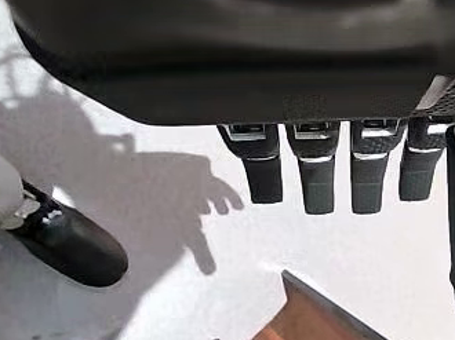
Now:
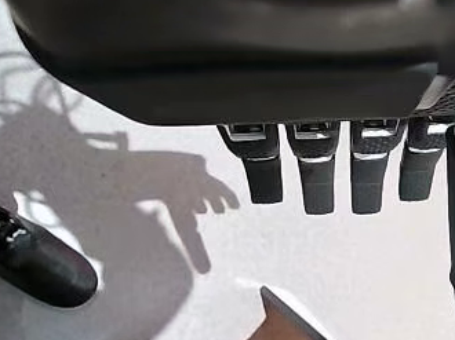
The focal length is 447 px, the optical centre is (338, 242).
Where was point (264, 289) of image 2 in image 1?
[285, 273]
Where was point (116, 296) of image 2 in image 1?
[144, 278]
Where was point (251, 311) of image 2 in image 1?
[273, 295]
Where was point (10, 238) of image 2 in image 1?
[46, 219]
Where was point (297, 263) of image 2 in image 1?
[317, 248]
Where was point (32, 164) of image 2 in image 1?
[66, 149]
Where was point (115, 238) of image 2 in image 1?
[143, 221]
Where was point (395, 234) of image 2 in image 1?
[412, 220]
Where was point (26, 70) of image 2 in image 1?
hidden
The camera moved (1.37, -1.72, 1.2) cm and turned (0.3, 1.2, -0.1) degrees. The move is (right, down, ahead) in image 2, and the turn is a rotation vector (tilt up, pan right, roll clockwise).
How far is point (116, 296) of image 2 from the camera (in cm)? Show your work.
In image 1: (144, 278)
Lens distortion: small
Corrected for the turn = (144, 278) rotated by (-0.3, -1.2, 0.1) degrees = (133, 280)
Disparity in x = 133 - 116 = 17 px
Pixels from centre = 133 - 338 = -205 px
Depth = (focal length × move right - pixels from centre × move ahead) / disparity = (447 × 1.37 - (-205) × 1.2) / 17 = (612.39 - (-246)) / 17 = 858.39 / 17 = 50.5 cm
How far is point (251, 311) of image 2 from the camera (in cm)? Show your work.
In image 1: (273, 295)
Lens distortion: small
Corrected for the turn = (273, 295) rotated by (-0.3, -1.2, 0.1) degrees = (263, 297)
Disparity in y = 297 - 311 = -14 px
Pixels from centre = 297 - 242 = 55 px
Depth = (focal length × move down - pixels from centre × move ahead) / disparity = (447 × (-1.72) - 55 × 1.2) / (-14) = (-768.84 - 66) / (-14) = -834.84 / (-14) = 59.6 cm
